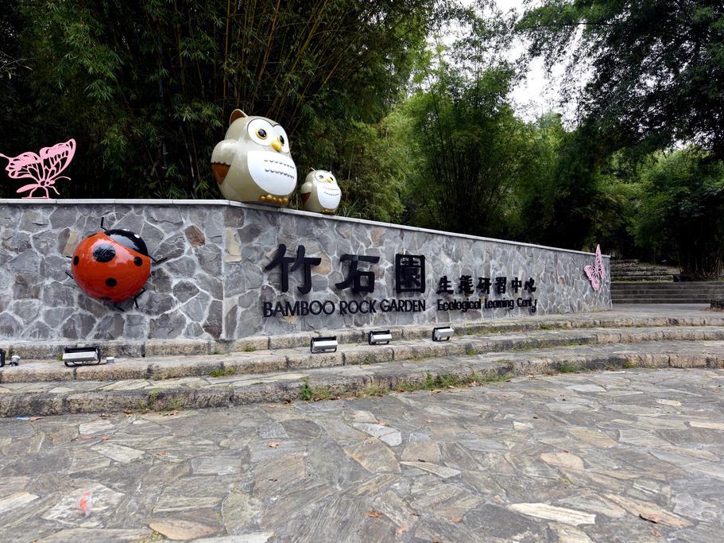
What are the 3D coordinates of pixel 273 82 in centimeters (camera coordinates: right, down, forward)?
(-120, -257, 605)

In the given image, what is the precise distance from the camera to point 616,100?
10452mm

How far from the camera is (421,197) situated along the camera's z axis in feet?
44.3

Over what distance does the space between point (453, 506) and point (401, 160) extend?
10090mm

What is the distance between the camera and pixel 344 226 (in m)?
6.38

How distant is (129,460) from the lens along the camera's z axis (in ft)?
8.52

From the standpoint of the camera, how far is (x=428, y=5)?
6.86 meters

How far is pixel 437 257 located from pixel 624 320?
3.92 metres

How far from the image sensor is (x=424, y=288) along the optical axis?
23.8ft

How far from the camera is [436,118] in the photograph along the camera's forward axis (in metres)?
12.0

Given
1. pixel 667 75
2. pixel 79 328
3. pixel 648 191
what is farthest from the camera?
pixel 648 191

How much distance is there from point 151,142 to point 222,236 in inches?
72.4

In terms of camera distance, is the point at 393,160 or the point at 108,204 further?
the point at 393,160

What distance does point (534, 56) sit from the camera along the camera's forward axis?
12.0m

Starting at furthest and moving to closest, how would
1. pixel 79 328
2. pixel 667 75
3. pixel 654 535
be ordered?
pixel 667 75 > pixel 79 328 > pixel 654 535

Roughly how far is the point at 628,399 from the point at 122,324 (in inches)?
204

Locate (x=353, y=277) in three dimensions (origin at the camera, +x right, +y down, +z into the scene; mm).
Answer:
(-123, 89, 6313)

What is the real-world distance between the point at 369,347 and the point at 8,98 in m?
7.81

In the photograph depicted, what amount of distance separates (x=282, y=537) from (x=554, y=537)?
1.10 m

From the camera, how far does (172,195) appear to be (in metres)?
6.09

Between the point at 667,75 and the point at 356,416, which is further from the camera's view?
the point at 667,75

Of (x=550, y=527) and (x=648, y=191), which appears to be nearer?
(x=550, y=527)

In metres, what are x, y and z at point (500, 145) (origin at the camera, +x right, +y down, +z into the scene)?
(3.73, -3.41, 12.03)
